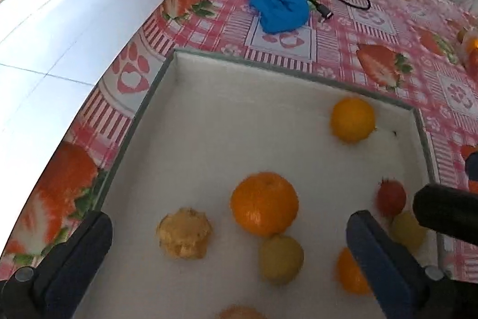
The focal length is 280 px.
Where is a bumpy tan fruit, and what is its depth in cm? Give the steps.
Location: (184, 233)
Endpoints: (158, 225), (209, 241)
Apparent size = sqrt((209 - 158)^2 + (241 - 225)^2) = 53 px
Physical size ≈ 2.8 cm
Depth = focal length * physical size / apparent size = 280 * 2.8 / 53 = 14.8 cm
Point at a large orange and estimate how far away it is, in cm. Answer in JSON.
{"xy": [264, 203], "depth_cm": 14.4}
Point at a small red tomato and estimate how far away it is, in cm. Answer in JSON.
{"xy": [391, 196], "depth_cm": 16.6}
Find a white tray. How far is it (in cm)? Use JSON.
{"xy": [236, 114], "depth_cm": 21.6}
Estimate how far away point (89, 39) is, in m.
1.161
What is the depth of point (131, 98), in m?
0.210
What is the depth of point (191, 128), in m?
0.205
